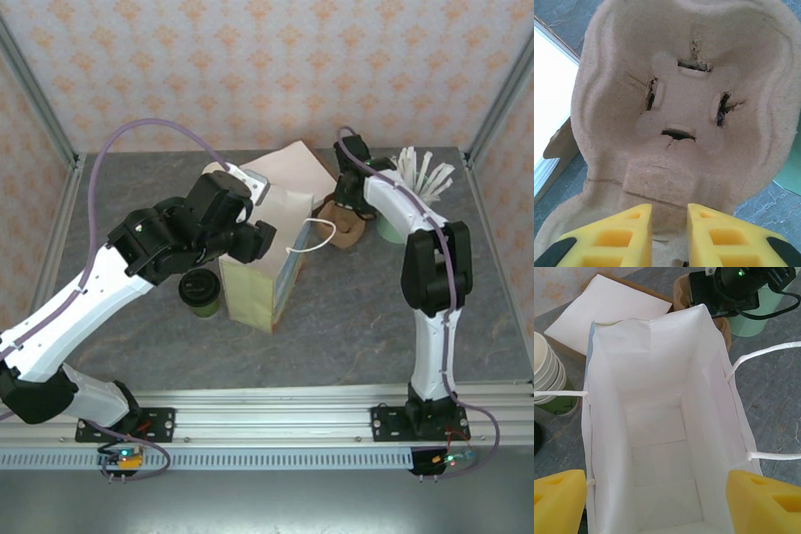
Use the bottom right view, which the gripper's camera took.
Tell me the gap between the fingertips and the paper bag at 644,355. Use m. 0.184 m.
